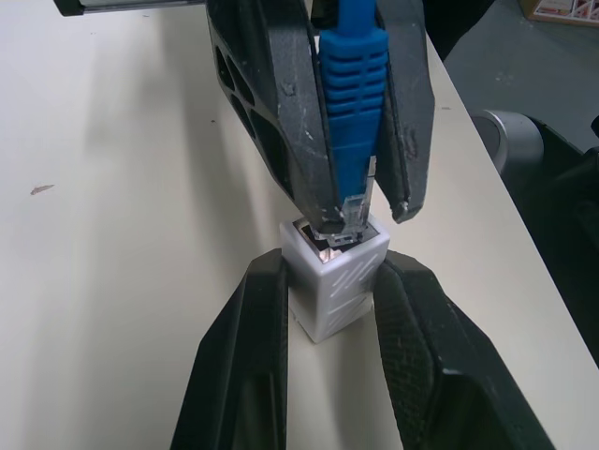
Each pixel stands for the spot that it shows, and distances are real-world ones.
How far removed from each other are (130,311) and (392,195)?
0.258 feet

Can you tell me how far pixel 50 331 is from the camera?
0.320 feet

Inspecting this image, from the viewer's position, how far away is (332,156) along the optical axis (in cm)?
6.4

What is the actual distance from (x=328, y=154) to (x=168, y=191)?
8.0 centimetres

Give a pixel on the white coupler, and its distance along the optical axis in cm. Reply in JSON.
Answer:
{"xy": [333, 280], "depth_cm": 8.1}

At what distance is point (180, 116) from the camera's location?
0.148 meters

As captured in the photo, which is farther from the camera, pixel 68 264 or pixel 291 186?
pixel 68 264

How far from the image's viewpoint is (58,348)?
0.096 metres

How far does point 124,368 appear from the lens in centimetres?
9.6

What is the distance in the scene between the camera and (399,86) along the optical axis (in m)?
0.067

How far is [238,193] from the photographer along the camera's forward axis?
129 millimetres

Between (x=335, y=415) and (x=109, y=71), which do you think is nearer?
(x=335, y=415)

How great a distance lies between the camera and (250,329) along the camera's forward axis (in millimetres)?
67

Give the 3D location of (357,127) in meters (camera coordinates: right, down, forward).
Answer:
(0.010, -0.018, 0.067)

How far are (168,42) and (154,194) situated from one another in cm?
9.2

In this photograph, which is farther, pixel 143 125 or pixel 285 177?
pixel 143 125

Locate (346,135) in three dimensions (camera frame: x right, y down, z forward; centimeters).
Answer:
(0.9, -1.7, 6.7)

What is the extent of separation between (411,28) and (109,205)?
10.3cm
